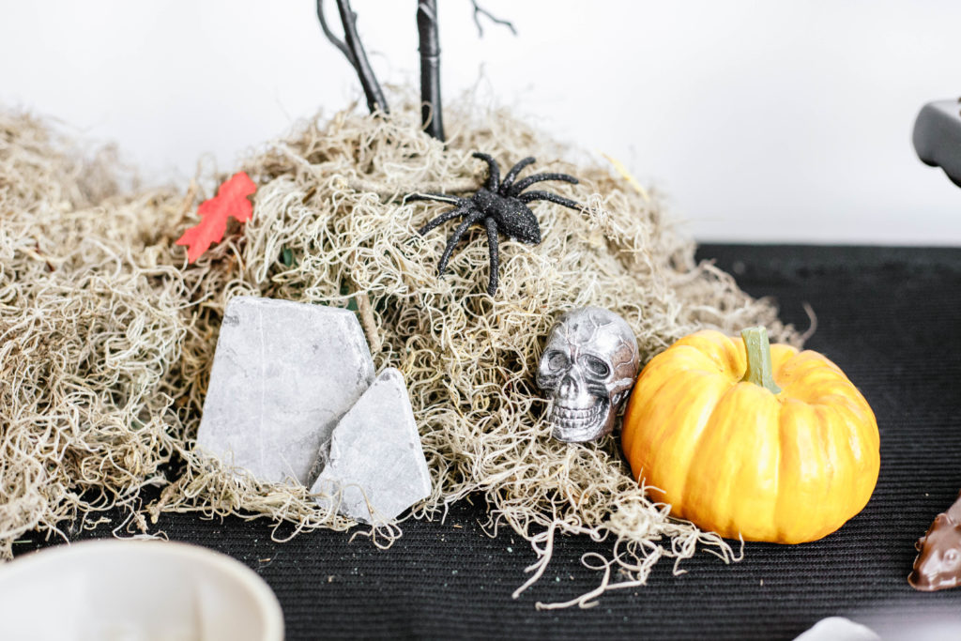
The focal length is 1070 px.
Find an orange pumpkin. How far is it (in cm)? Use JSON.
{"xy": [752, 437], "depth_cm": 36.3}
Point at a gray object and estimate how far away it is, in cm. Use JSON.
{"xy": [282, 385], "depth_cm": 40.6}
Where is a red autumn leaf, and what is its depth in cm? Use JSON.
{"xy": [219, 214], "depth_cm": 43.8}
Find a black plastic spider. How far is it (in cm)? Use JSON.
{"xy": [495, 211], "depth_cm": 41.5}
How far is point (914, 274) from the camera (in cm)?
57.2
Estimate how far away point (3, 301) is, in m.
0.420
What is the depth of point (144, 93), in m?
0.580
